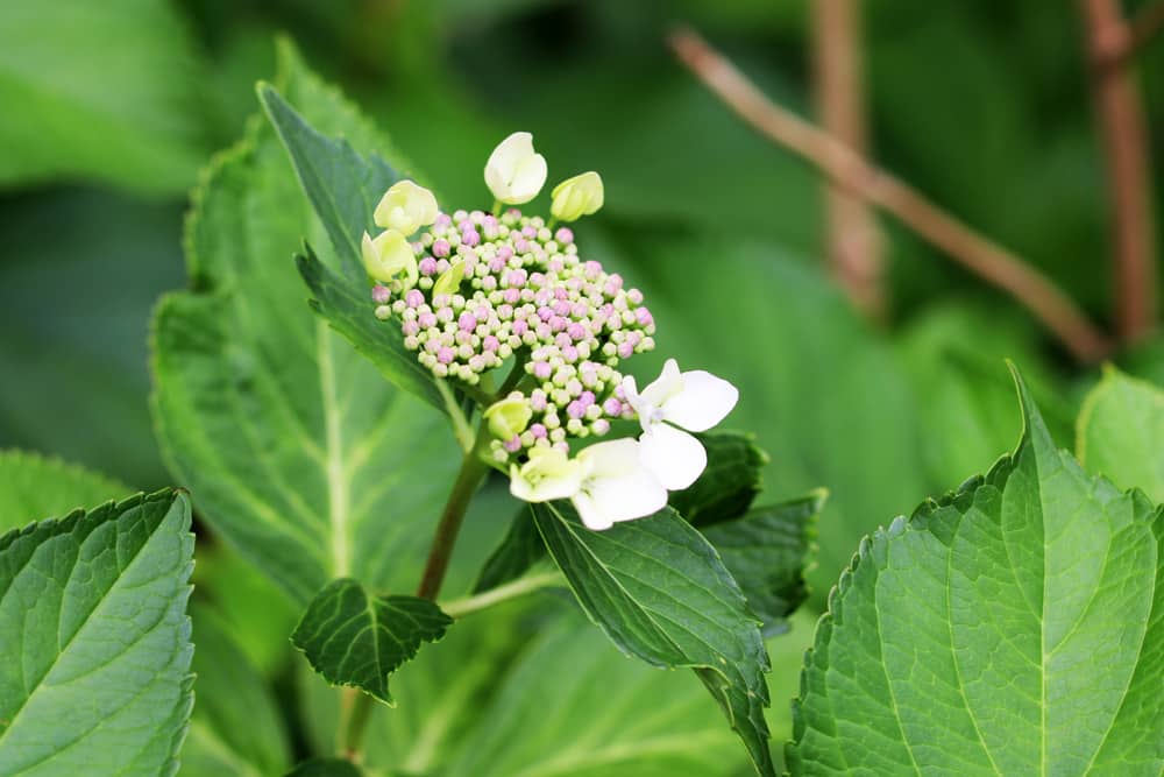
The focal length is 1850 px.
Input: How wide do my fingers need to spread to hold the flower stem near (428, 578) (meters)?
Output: 0.004 meters
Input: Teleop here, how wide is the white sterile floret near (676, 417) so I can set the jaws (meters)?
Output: 0.023 meters
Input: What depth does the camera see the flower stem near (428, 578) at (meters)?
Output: 0.390 meters
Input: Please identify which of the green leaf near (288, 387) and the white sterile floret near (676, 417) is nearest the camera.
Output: the white sterile floret
